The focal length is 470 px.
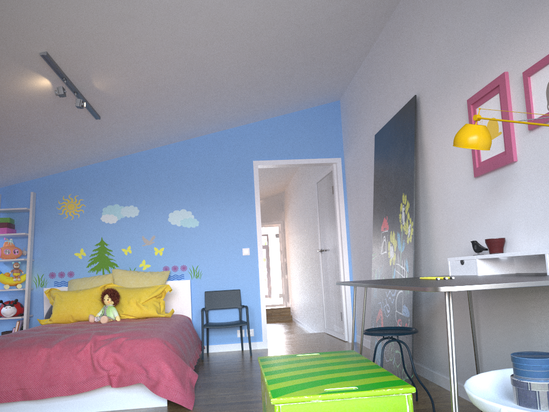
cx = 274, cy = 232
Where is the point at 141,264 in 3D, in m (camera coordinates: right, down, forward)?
(-1.47, 0.36, 5.25)

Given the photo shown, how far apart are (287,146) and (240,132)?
0.56m

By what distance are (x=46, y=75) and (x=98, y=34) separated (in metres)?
0.57

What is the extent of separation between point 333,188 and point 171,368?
3.24 metres

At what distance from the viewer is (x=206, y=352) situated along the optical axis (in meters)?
5.22

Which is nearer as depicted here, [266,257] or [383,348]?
[383,348]

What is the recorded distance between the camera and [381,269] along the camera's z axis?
12.8ft

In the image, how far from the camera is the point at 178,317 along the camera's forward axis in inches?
187

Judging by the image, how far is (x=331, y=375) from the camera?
1.80 meters

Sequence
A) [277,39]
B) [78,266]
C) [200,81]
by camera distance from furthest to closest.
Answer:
[78,266] → [200,81] → [277,39]

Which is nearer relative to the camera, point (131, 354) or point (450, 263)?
point (450, 263)

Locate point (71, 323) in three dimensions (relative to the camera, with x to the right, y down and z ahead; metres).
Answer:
(-1.95, 0.87, 4.55)

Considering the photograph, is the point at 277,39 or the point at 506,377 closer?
the point at 506,377

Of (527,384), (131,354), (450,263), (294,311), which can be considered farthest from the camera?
(294,311)

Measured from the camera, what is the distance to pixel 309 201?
815 centimetres

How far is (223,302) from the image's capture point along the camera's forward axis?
5222 millimetres

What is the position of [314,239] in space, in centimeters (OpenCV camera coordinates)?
(66, 12, 776)

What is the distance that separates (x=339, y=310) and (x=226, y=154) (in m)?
2.27

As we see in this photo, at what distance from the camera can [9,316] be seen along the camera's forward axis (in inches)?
187

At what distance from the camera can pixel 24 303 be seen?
485cm

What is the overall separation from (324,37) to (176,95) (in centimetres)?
135

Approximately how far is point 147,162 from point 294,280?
19.1 feet

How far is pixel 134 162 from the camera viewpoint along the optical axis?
5.35 metres
